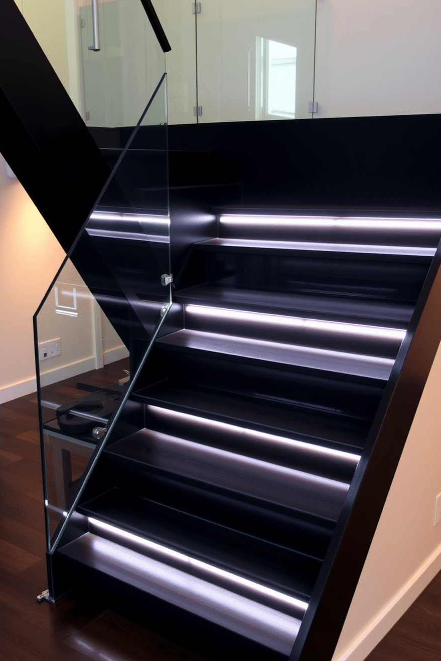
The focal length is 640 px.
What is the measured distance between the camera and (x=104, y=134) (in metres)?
3.69

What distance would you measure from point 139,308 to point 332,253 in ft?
2.84

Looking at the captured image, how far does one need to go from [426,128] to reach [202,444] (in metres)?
1.93

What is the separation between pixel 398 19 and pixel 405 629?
12.0ft

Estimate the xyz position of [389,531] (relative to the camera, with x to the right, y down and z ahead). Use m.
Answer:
(0.57, 0.68, 2.17)

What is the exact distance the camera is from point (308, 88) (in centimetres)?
406

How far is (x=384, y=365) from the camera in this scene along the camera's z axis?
243 centimetres

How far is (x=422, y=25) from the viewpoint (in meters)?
4.09

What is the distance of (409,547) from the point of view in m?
2.37

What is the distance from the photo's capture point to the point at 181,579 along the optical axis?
7.27ft

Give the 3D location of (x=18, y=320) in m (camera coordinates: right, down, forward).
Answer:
(-1.44, -0.07, 4.57)

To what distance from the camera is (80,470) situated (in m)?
2.47

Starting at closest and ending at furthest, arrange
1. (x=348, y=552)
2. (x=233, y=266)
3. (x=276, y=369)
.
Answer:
(x=348, y=552) < (x=276, y=369) < (x=233, y=266)

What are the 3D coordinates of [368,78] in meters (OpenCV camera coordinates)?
(1.00, -1.70, 4.35)

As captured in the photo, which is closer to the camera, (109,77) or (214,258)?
(214,258)

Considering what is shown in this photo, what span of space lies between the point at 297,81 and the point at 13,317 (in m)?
2.50

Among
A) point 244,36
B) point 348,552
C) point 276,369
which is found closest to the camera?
point 348,552

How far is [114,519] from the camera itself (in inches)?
96.8

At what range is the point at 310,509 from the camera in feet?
6.86

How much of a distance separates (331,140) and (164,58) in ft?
3.33

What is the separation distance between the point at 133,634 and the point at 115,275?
1.32 m

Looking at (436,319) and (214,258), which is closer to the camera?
(436,319)

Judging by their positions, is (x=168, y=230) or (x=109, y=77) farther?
(x=109, y=77)
